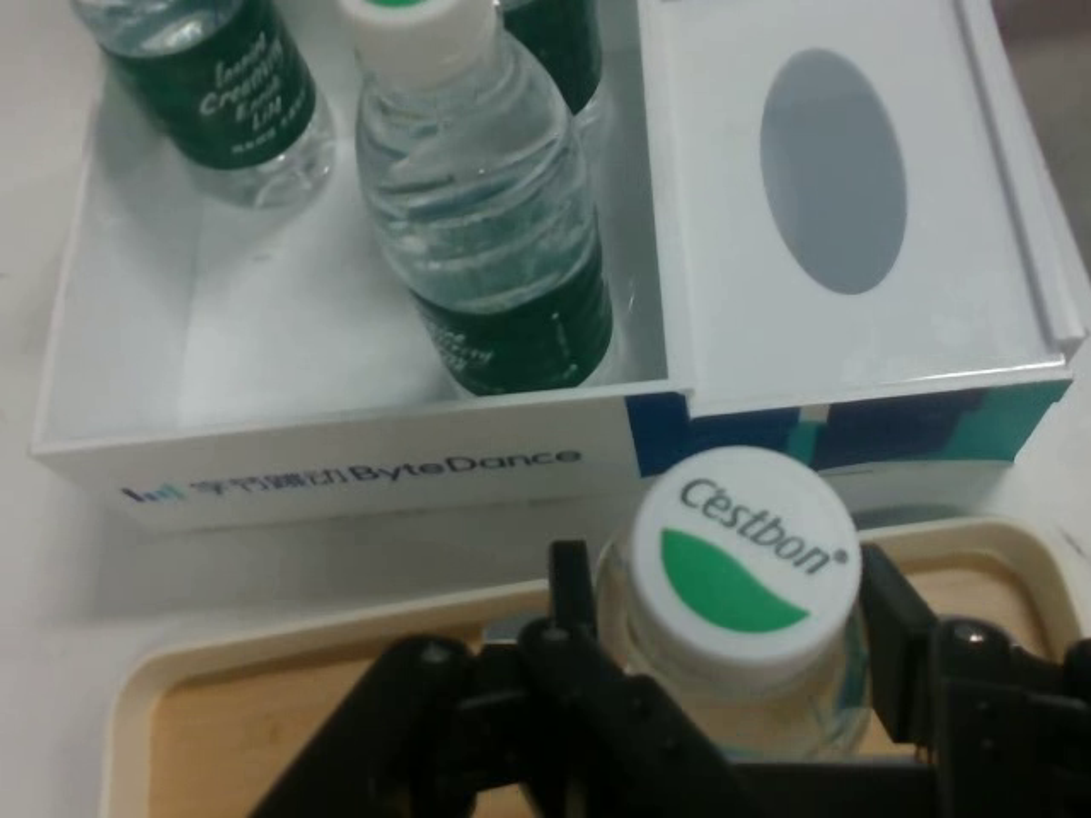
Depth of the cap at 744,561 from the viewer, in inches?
~5.9 inches.

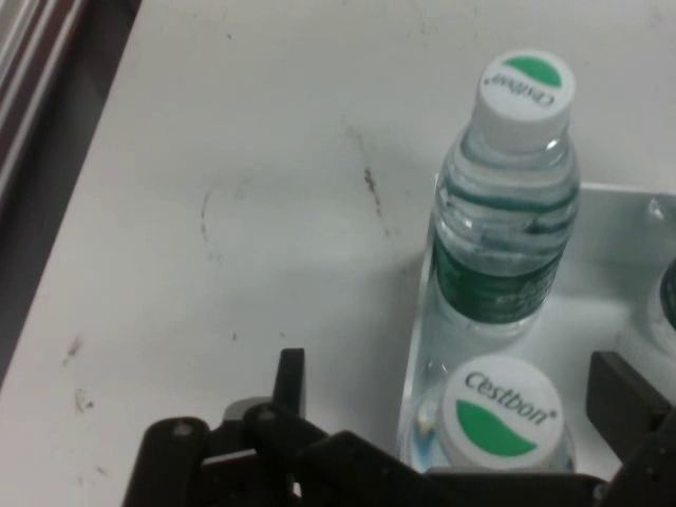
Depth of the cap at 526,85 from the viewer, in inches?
~8.5 inches.

